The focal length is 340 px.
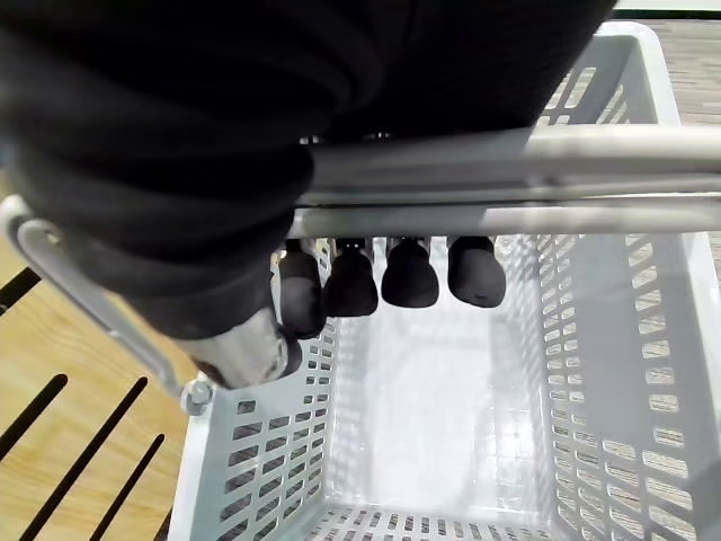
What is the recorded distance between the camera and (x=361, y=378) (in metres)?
0.36

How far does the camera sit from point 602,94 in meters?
0.21

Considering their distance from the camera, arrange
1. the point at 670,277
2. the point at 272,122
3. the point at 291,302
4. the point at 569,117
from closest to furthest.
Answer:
the point at 272,122, the point at 291,302, the point at 670,277, the point at 569,117

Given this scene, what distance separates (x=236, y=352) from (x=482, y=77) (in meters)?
0.08

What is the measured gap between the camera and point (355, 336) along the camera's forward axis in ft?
1.20

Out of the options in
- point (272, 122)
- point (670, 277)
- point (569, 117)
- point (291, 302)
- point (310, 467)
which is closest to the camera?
point (272, 122)

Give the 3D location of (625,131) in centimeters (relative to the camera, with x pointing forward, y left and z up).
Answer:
(6.8, -5.5, 3.1)

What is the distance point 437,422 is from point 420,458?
1.48 inches

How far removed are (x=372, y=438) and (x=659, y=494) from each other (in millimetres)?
224

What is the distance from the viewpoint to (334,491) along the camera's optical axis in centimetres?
33.3

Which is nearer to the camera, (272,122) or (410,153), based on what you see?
(272,122)

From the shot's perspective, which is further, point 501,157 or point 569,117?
point 569,117

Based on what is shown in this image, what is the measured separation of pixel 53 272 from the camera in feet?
0.27

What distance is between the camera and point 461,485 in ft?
1.04

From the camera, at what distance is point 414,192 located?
8.1 centimetres

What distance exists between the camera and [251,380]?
9.3 cm

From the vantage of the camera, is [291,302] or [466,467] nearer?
[291,302]

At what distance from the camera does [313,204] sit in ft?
0.29

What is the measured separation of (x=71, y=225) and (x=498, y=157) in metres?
0.08

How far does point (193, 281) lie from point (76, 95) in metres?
0.03

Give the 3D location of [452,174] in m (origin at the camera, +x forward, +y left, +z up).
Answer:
(0.076, -0.022, 0.024)

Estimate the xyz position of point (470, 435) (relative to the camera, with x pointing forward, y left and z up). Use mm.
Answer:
(330, -115, -147)
